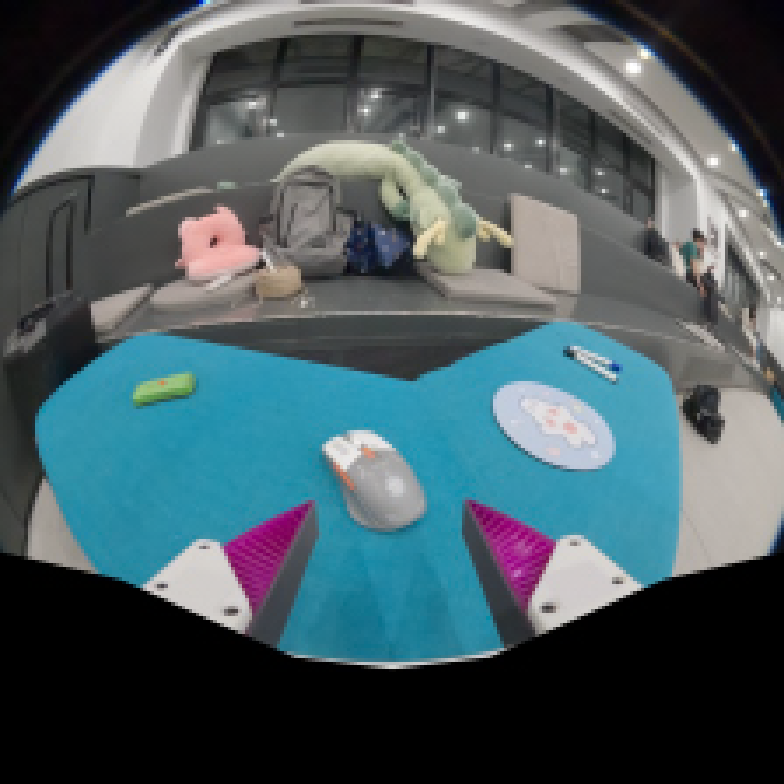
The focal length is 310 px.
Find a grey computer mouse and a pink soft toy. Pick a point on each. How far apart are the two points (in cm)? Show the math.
Grey computer mouse: pixel (379, 488), depth ≈ 24.7 cm
Pink soft toy: pixel (215, 246), depth ≈ 92.8 cm
Difference across the image ≈ 91.8 cm
Depth difference = 92.8 - 24.7 = 68.1 cm
Straight-line distance = sqrt(difference across the image^2 + depth difference^2) = sqrt(91.8^2 + 68.1^2) = 114.3 cm
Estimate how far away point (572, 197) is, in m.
1.687
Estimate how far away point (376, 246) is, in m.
1.030
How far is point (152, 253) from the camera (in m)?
0.900
